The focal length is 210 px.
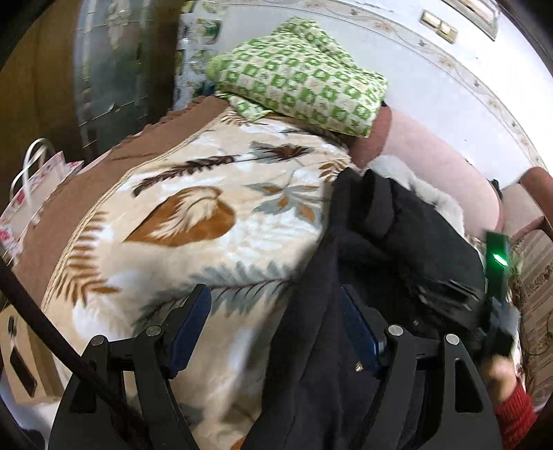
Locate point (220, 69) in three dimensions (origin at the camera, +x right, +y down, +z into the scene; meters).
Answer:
(-0.166, -0.484, 0.491)

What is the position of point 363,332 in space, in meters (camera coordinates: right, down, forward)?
(0.036, 0.041, 0.074)

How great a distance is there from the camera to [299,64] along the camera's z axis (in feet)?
1.47

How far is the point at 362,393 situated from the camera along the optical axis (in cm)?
14.9

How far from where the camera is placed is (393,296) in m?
0.26

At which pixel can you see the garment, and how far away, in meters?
[380,249], 0.277 meters

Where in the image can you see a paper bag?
[35,194]

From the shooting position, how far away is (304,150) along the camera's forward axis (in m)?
0.49

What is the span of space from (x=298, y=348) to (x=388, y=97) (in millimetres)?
914

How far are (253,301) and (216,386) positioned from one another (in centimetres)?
10.1

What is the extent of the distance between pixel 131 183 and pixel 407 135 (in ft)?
2.45

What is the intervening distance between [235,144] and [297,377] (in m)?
0.47

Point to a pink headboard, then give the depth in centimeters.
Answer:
[432, 152], 53.0 centimeters

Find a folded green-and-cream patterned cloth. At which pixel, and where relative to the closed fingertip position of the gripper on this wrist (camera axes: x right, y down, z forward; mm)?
(301,73), offset (69, -452, 319)

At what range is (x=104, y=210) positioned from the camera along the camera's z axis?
241mm

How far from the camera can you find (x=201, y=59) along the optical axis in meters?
0.62

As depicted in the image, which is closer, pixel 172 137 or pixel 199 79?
pixel 172 137

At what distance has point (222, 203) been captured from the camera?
29.9cm

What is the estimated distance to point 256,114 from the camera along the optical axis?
0.54m

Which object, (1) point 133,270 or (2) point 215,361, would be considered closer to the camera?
(2) point 215,361

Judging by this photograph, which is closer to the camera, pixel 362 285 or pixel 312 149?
pixel 362 285
